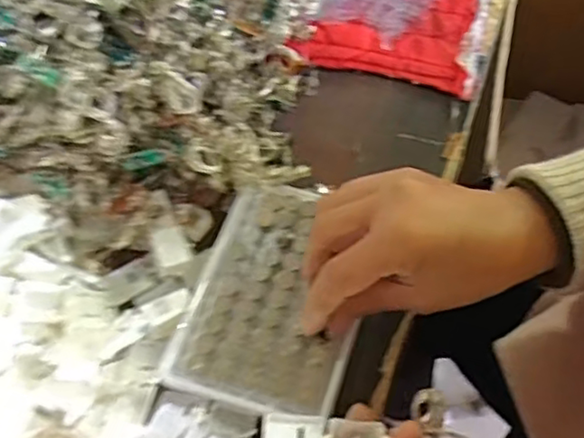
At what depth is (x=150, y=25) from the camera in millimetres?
409

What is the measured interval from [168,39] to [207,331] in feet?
0.606

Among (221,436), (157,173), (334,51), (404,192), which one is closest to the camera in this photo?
(404,192)

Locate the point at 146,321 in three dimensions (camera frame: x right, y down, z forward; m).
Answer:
(-0.078, 0.055, 0.383)

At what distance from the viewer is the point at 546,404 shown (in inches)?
16.09

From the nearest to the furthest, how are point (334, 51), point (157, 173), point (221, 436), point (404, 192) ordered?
point (404, 192)
point (221, 436)
point (157, 173)
point (334, 51)

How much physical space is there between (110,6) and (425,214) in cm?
22.8

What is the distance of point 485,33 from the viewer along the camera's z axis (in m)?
0.475

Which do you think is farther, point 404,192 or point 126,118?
point 126,118

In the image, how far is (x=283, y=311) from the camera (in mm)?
378

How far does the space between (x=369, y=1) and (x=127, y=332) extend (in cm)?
29.8

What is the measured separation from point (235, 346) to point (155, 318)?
0.155ft

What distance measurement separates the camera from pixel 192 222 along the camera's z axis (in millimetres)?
424

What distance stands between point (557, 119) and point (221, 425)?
0.971 metres

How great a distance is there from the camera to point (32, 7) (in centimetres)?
38.8

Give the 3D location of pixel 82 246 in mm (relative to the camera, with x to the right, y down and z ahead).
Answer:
(-126, 15, 427)

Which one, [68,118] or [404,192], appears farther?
[68,118]

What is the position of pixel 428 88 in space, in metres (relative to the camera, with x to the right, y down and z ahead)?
(0.101, -0.097, 0.463)

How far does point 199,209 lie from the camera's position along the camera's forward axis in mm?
426

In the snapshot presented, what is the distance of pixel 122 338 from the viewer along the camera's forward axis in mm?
382

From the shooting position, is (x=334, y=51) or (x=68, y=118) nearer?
(x=68, y=118)

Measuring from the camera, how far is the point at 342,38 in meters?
0.482

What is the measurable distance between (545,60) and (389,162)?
0.796 metres
